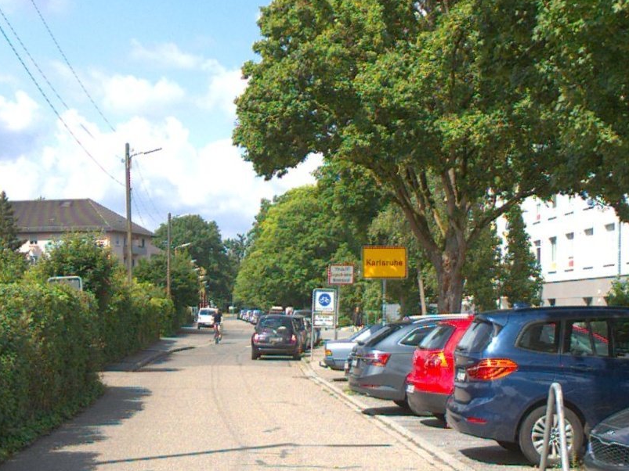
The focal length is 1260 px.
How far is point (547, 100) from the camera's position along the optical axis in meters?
12.9

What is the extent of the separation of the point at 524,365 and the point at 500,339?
358 mm

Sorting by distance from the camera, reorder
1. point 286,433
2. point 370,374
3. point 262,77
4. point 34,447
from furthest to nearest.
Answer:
1. point 262,77
2. point 370,374
3. point 286,433
4. point 34,447

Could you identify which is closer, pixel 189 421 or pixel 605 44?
pixel 605 44

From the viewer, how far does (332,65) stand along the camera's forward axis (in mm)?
22669

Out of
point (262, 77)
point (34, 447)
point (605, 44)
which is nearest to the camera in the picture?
point (605, 44)

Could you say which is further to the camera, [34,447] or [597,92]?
[34,447]

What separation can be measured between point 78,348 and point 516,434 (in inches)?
354

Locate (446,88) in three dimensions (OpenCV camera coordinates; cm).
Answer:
(254, -271, 2479)

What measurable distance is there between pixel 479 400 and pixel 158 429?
17.8 feet

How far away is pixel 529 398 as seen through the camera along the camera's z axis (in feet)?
43.1

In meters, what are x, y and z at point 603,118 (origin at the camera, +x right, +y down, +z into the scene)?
(2.55, -0.98, 11.42)

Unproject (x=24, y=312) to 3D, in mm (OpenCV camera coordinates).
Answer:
(-3428, 864, 14761)

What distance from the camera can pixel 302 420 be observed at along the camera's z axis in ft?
62.4

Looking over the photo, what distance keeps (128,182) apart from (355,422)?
1167 inches

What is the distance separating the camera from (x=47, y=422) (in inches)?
648

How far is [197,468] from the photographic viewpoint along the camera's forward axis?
12743mm

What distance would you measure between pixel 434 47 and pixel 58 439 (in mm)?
10099

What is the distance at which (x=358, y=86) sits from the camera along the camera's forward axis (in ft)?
73.6

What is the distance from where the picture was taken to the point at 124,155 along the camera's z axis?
4711cm

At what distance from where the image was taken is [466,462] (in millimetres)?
13600

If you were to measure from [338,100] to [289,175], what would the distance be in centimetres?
425

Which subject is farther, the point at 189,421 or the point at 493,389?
the point at 189,421
